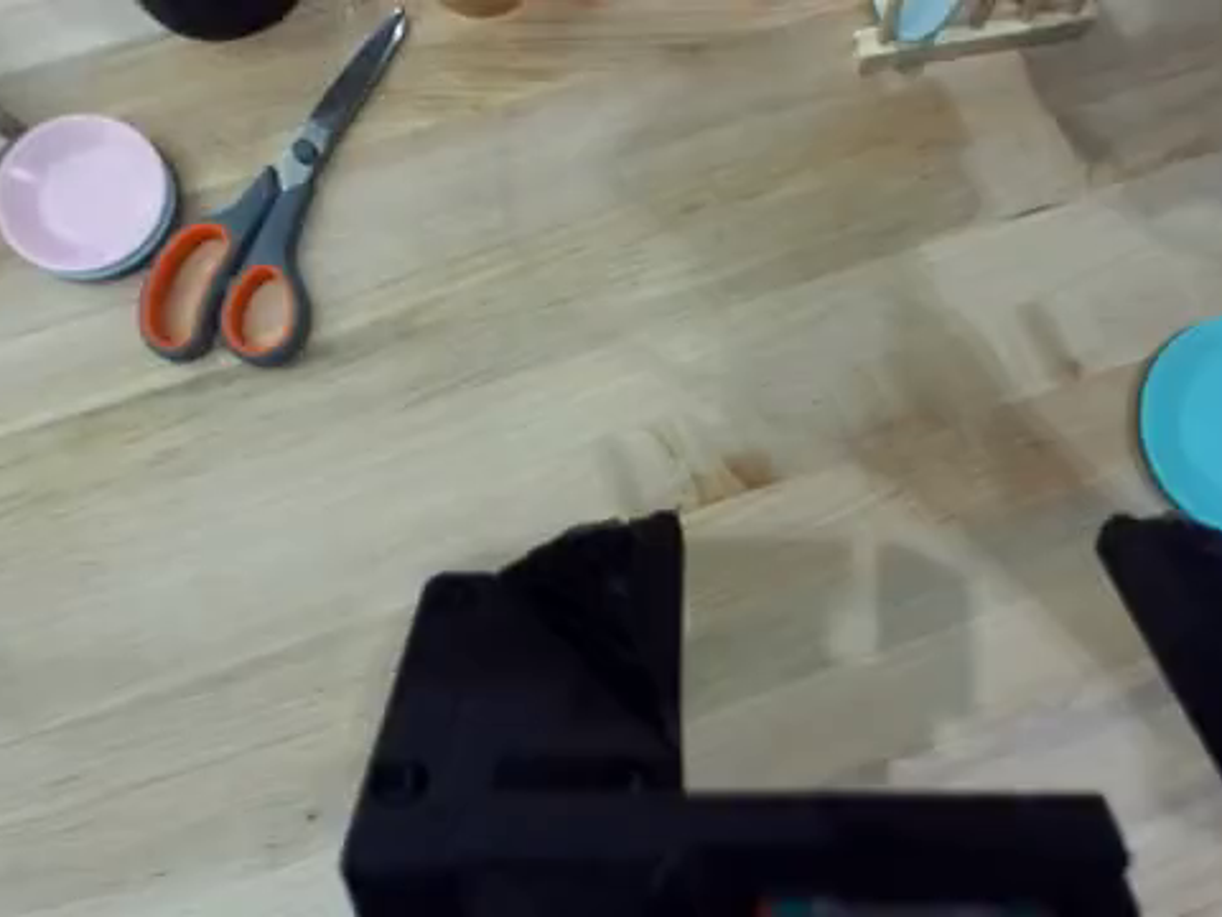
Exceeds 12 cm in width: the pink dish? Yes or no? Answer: no
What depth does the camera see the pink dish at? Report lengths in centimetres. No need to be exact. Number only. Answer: 45
